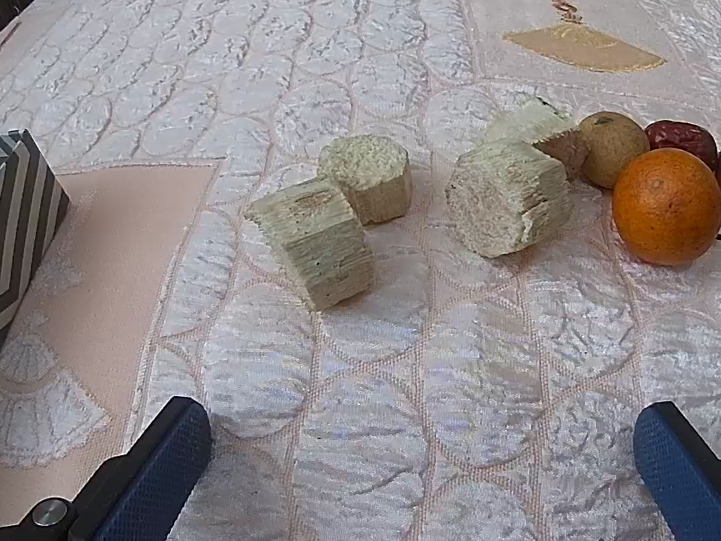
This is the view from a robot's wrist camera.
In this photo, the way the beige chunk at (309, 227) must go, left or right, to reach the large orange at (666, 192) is right.
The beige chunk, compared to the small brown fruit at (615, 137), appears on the left side in the image.
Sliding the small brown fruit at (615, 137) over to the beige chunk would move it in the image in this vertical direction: down.
